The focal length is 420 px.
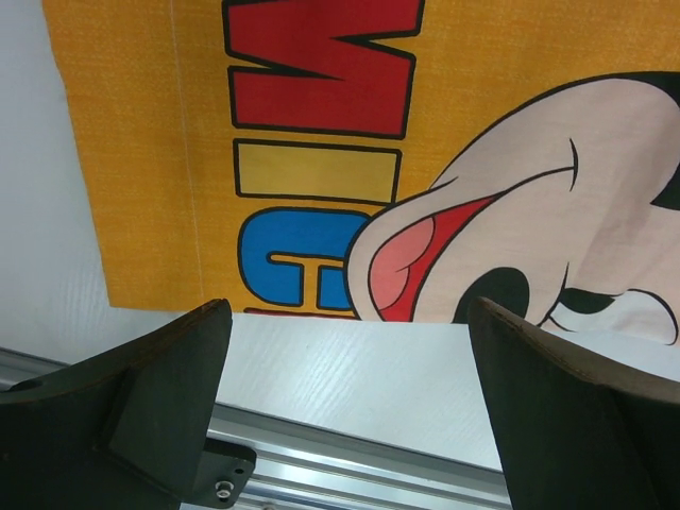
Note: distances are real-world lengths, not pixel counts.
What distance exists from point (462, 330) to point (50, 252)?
22.6cm

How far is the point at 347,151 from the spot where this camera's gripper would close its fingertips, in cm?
7.4

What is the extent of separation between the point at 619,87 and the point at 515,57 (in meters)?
0.049

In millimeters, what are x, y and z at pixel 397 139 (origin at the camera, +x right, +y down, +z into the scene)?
(23, -51, 182)

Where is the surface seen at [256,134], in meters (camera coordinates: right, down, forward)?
(-0.038, -0.052, 0.178)

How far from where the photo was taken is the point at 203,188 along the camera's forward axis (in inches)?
7.50

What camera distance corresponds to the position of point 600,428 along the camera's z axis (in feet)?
0.231

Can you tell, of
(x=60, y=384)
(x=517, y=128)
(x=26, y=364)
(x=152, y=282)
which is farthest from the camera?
(x=26, y=364)

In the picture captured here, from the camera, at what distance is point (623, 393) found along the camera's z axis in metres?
0.066

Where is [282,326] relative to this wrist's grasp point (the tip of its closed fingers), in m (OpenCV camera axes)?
(-0.037, 0.022, 0.089)

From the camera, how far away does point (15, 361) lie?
0.246m

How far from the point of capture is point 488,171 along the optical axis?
19.2cm

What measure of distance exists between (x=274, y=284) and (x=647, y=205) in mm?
193

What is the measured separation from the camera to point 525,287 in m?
0.230

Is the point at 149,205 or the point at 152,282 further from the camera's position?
the point at 152,282

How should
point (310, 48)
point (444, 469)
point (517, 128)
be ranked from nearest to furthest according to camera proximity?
1. point (310, 48)
2. point (517, 128)
3. point (444, 469)

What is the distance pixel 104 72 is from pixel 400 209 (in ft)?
0.450

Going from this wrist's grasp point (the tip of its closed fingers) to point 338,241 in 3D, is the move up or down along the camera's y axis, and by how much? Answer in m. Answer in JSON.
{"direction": "up", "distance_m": 0.026}

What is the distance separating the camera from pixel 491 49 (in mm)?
164

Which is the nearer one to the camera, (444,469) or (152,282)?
(152,282)

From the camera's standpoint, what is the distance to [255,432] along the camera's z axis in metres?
0.293

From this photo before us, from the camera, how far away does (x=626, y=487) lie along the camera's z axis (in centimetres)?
6.7

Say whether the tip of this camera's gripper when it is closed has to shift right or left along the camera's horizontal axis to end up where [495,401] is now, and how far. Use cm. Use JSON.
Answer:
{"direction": "right", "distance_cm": 4.3}

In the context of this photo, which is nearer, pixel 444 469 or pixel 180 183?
pixel 180 183

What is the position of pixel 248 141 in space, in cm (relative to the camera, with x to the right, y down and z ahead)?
(-4.2, -4.9, 18.0)

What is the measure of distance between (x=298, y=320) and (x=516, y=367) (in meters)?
0.149

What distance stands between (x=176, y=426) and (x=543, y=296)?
0.666 ft
